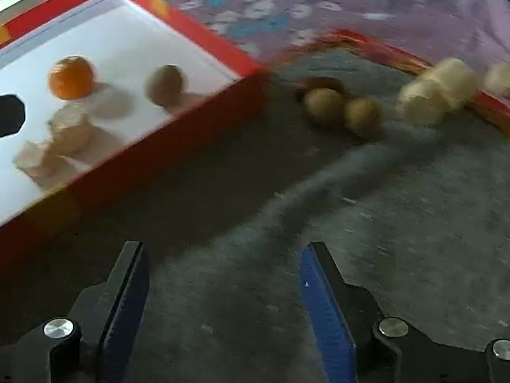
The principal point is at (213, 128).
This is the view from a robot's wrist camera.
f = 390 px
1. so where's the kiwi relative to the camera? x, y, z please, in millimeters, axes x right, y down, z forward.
(-32, -41, 231)
